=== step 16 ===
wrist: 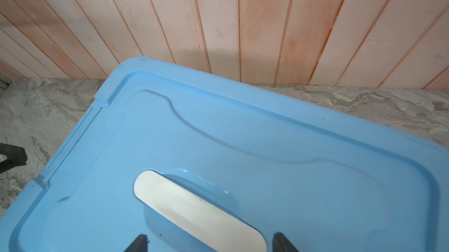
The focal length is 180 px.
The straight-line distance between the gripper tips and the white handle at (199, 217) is 1.5 inches.
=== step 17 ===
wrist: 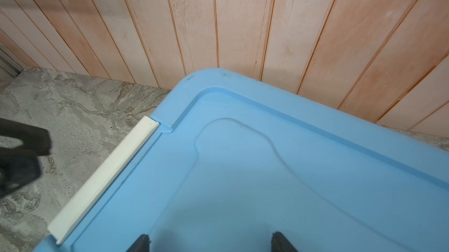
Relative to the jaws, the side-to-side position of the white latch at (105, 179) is 2.7 inches to the left.
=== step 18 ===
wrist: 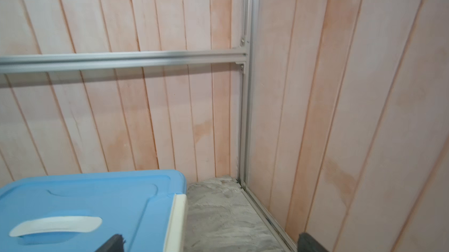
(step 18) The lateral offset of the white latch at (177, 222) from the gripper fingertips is 1.6 inches to the left.
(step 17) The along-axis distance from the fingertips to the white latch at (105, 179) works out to 1.5 inches.
